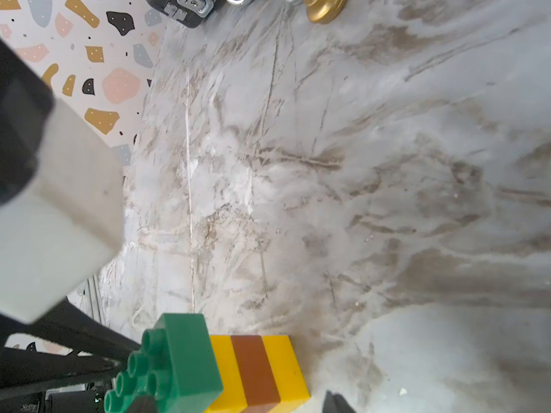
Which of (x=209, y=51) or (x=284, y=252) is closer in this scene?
(x=284, y=252)

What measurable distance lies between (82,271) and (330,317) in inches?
5.12

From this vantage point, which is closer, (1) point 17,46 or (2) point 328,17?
(2) point 328,17

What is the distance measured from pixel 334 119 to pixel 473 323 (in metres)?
0.114

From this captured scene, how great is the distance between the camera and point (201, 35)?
37.9 cm

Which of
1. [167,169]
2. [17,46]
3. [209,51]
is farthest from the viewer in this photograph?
[17,46]

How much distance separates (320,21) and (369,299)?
0.504 ft

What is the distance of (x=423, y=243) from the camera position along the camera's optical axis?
140mm

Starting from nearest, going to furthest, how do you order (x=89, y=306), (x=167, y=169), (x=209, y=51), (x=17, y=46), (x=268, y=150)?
1. (x=268, y=150)
2. (x=209, y=51)
3. (x=167, y=169)
4. (x=17, y=46)
5. (x=89, y=306)

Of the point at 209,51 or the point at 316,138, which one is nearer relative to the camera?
the point at 316,138

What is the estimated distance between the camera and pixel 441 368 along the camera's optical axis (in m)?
0.125

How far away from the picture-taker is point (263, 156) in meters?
0.237

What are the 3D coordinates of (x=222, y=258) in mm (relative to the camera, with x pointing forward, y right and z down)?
(254, -42, 37)

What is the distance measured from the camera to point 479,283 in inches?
4.81

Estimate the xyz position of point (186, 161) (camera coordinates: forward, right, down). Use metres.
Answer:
(0.343, -0.094, -0.043)

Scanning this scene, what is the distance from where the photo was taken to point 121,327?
16.31 inches

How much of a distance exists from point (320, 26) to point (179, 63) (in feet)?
0.854

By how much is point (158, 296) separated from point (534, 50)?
329 millimetres

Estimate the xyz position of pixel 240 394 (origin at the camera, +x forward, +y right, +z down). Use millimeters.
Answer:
(141, -16, 76)

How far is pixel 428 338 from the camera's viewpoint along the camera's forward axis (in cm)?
13.1

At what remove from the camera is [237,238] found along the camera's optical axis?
0.242 m

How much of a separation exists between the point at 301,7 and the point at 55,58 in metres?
0.463

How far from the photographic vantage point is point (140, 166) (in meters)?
0.480
